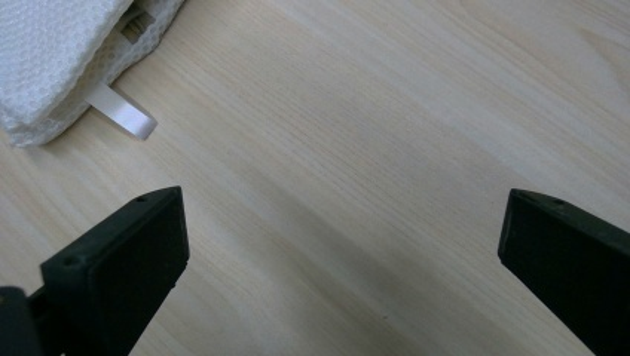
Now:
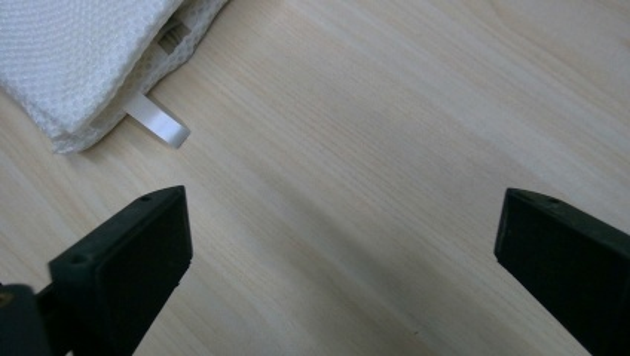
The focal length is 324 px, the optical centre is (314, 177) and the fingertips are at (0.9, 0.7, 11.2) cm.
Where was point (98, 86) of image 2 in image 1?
[56, 76]
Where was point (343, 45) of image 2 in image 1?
[311, 34]
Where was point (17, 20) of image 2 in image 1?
out of view
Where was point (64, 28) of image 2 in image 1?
[18, 15]
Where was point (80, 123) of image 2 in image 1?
[38, 115]
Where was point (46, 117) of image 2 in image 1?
[1, 109]
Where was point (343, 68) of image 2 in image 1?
[311, 57]
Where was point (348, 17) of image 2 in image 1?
[315, 5]
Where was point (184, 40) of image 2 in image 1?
[149, 29]
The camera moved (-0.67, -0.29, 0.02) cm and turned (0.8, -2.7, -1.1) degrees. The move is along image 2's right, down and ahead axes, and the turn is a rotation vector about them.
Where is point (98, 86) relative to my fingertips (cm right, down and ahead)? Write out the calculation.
Match in image 1: (56, 76)
Lens distortion: small
Corrected for the turn = (56, 76) rotated by (-0.8, 2.7, 1.1) degrees = (83, 80)
Parallax in x = 83 - 98 = -15 px
Pixels from centre = 83 - 314 = -231 px
Depth = (focal length * move right - pixels from centre * move ahead) / parallax = (324 * (-0.67) - (-231) * 0.02) / (-15) = (-217.08 - (-4.62)) / (-15) = -212.46 / (-15) = 14.2 cm
Right of the camera = (x - centre x) * depth / focal length = (98 - 314) * 14.2 / 324 = -9.5 cm
Down from the camera = (y - centre y) * depth / focal length = (86 - 177) * 14.2 / 324 = -4.0 cm
Offset = (right, down, depth) - fingertips = (-9.5, -4.0, 14.2) - (0.9, 0.7, 11.2) = (-10.4, -4.7, 3.0) cm
Is that point where the fingertips would close? no
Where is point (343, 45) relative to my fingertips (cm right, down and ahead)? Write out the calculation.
Match in image 1: (311, 34)
Lens distortion: small
Corrected for the turn = (311, 34) rotated by (-0.8, 2.7, 1.1) degrees = (329, 39)
Parallax in x = 329 - 343 = -14 px
Pixels from centre = 329 - 314 = 15 px
Depth = (focal length * move right - pixels from centre * move ahead) / parallax = (324 * (-0.67) - 15 * 0.02) / (-14) = (-217.08 - 0.3) / (-14) = -217.38 / (-14) = 15.5 cm
Right of the camera = (x - centre x) * depth / focal length = (343 - 314) * 15.5 / 324 = 1.4 cm
Down from the camera = (y - centre y) * depth / focal length = (45 - 177) * 15.5 / 324 = -6.3 cm
Offset = (right, down, depth) - fingertips = (1.4, -6.3, 15.5) - (0.9, 0.7, 11.2) = (0.5, -7.0, 4.3) cm
Is that point where the fingertips would close? no
